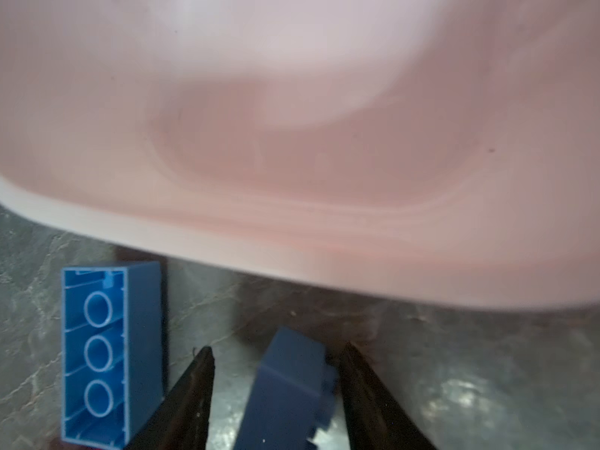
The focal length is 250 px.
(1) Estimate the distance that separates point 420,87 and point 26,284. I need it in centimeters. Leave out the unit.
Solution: 20.9
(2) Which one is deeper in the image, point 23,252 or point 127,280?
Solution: point 23,252
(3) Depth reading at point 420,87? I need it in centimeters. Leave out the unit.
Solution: 9.4
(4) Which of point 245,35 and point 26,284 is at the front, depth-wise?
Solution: point 245,35
